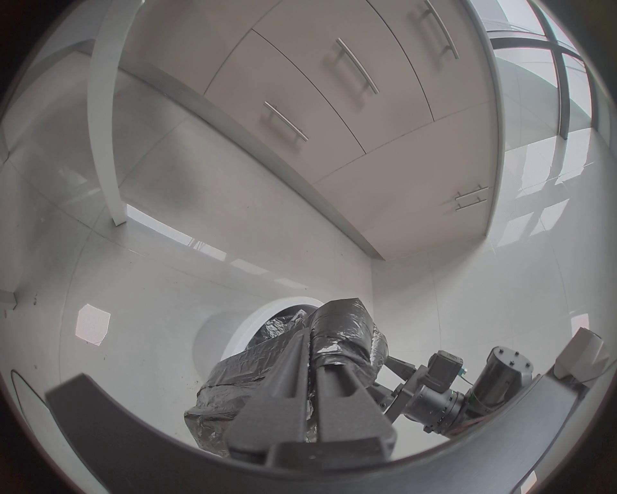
Of pixel 343,347 and pixel 289,144, the one nearer the lens is pixel 343,347.
Of pixel 328,108 and pixel 367,269, the one nearer the lens is pixel 328,108.
Of pixel 431,188 and pixel 209,141, the one nearer the lens is pixel 209,141.
The depth of pixel 451,248 is 80.2 centimetres.
As the crow flies, pixel 343,347 to pixel 367,269 is 108.6 centimetres.
